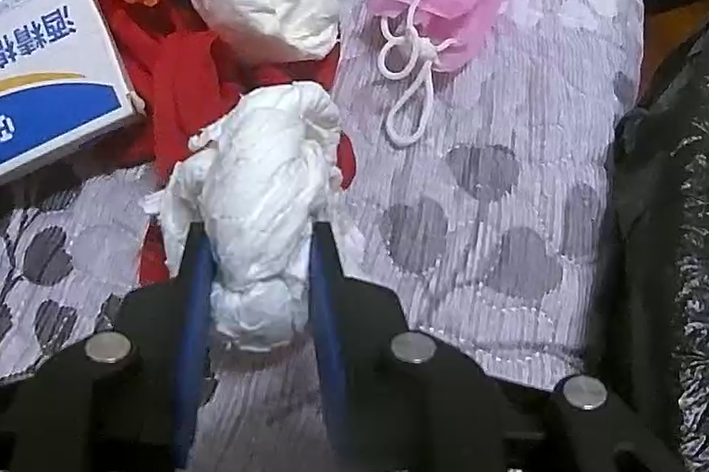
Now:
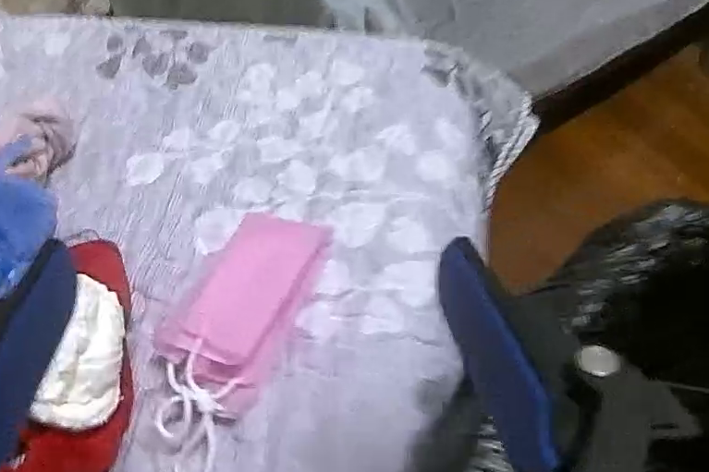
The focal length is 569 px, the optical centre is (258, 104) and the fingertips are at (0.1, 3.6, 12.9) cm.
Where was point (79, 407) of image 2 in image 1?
[300, 38]
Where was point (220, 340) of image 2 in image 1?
out of view
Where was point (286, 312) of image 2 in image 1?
out of view
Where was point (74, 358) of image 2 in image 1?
out of view
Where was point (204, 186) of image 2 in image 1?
out of view
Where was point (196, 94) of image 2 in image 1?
out of view
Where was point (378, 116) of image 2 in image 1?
out of view
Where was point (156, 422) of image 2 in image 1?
[367, 77]
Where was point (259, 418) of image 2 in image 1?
[472, 85]
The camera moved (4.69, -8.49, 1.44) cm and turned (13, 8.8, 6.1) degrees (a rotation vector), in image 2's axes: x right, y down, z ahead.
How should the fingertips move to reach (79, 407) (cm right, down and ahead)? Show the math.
Match in image 1: (300, 38)
Lens distortion: too large to triangulate
Depth by eye ≈ 17.2 cm
Right of the camera ≈ -6.3 cm
Down from the camera ≈ 10.7 cm
Offset = (right, down, depth) - fingertips = (-6.3, 10.7, 17.2) - (0.1, 3.6, 12.9) = (-6.4, 7.1, 4.3) cm
Is that point where the fingertips would close? no
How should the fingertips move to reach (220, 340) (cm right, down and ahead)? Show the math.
Match in image 1: out of view, so can't triangulate
Depth by eye ≈ 19.4 cm
Right of the camera ≈ -1.4 cm
Down from the camera ≈ 8.6 cm
Offset = (right, down, depth) - fingertips = (-1.4, 8.6, 19.4) - (0.1, 3.6, 12.9) = (-1.5, 5.0, 6.5) cm
Is that point where the fingertips would close? no
